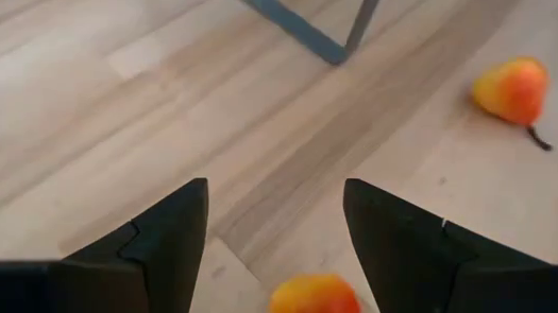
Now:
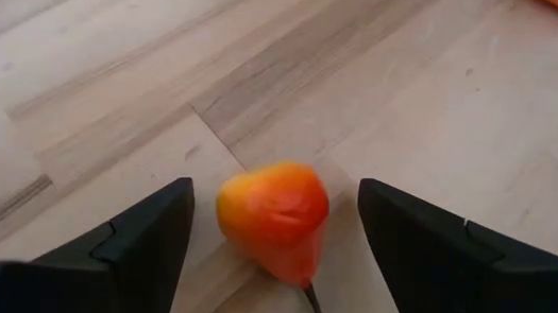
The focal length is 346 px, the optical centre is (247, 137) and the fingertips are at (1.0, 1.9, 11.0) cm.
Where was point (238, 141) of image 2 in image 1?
[255, 260]
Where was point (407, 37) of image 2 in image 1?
[387, 154]
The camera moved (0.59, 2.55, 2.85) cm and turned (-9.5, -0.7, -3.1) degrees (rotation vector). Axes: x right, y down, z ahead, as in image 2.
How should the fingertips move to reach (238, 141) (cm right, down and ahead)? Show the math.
Same point in image 1: (255, 260)
Lens distortion: small
With the camera's turn undone = (255, 260) rotated by (9.5, 0.7, 3.1) degrees = (254, 199)
Shift in y = 199 - 141 = 58 px
Pixels from centre = 199 - 137 = 62 px
Depth = (focal length * move down - pixels from centre * move ahead) / shift = (346 * 2.55 - 62 * 2.85) / 58 = (882.3 - 176.7) / 58 = 705.6 / 58 = 12.2 cm
Right of the camera = (x - centre x) * depth / focal length = (238 - 247) * 12.2 / 346 = -0.3 cm
Down from the camera = (y - centre y) * depth / focal length = (141 - 137) * 12.2 / 346 = 0.1 cm
From the fingertips = (right, down, depth) - fingertips = (-0.3, 0.1, 12.2) - (1.0, 1.9, 11.0) = (-1.3, -1.8, 1.2) cm
Between the fingers? no
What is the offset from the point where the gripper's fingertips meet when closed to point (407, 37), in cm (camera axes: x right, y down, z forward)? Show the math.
Same point in image 1: (387, 154)
Lens distortion: small
With the camera's turn undone = (387, 154) rotated by (9.5, 0.7, 3.1) degrees = (393, 104)
Shift in y = 104 - 37 = 67 px
Pixels from centre = 104 - 137 = -33 px
Depth = (focal length * move down - pixels from centre * move ahead) / shift = (346 * 2.55 - (-33) * 2.85) / 67 = (882.3 - (-94.05)) / 67 = 976.35 / 67 = 14.6 cm
Right of the camera = (x - centre x) * depth / focal length = (407 - 247) * 14.6 / 346 = 6.8 cm
Down from the camera = (y - centre y) * depth / focal length = (37 - 137) * 14.6 / 346 = -4.2 cm
From the fingertips = (right, down, depth) - fingertips = (6.8, -4.2, 14.6) - (1.0, 1.9, 11.0) = (5.8, -6.1, 3.6) cm
Between the fingers? no
